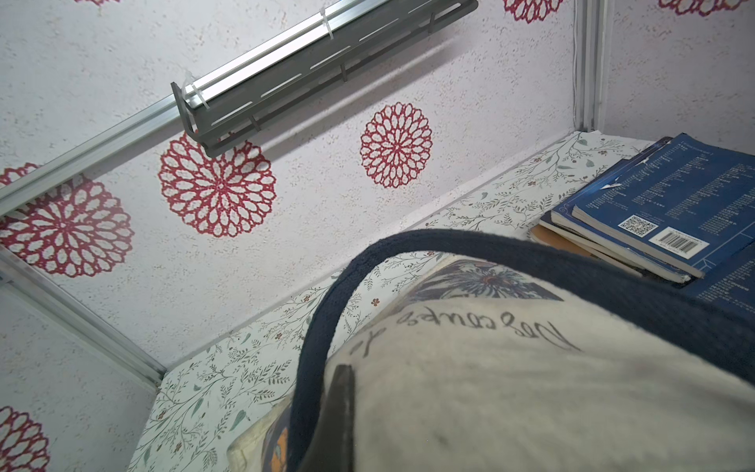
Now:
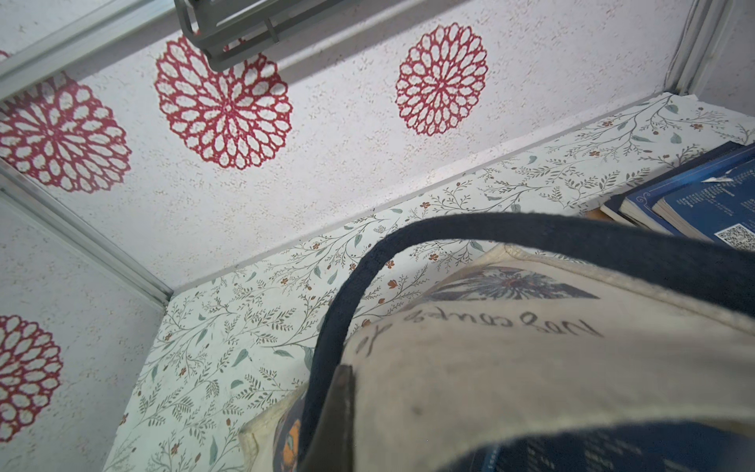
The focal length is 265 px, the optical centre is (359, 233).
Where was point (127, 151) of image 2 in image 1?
[131, 233]
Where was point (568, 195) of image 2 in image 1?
[517, 218]
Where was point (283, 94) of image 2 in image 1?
[267, 169]
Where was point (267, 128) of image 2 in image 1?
[255, 198]
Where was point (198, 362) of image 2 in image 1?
[194, 434]
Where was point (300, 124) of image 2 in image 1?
[283, 192]
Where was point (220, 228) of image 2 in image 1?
[214, 295]
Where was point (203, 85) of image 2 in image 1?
[199, 170]
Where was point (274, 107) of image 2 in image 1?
[260, 181]
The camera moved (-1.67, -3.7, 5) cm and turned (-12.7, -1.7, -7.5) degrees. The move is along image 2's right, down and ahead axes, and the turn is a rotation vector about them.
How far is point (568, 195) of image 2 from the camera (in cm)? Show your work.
Match in image 1: (517, 218)
Lens distortion: small
With the camera's turn undone = (517, 218) rotated by (12.7, 1.7, 7.5) degrees = (537, 179)
Disparity in x = 537 - 568 = -31 px
Pixels from centre = 537 - 359 = 178 px
Depth = (focal length * move right - pixels from centre * move ahead) / disparity = (265 * (-1.67) - 178 * 5) / (-31) = (-442.55 - 890) / (-31) = -1332.55 / (-31) = 43.0 cm
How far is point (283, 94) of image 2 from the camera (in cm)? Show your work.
Match in image 1: (267, 169)
Lens distortion: small, but non-square pixels can throw off triangulation
Estimated depth ≈ 43.8 cm
